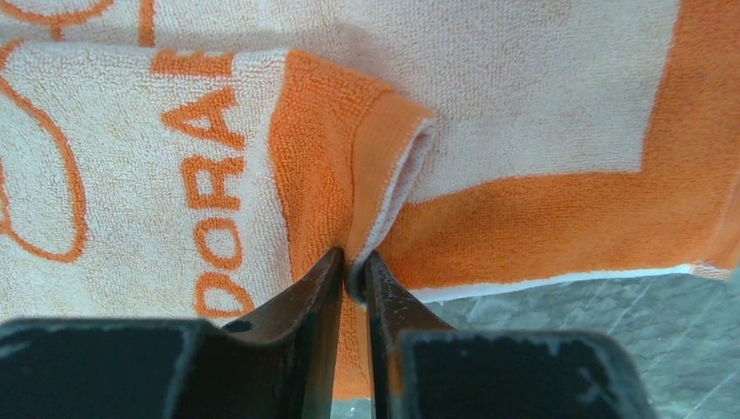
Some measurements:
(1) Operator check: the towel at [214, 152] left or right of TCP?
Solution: Left
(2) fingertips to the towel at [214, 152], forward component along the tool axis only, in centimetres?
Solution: 3 centimetres
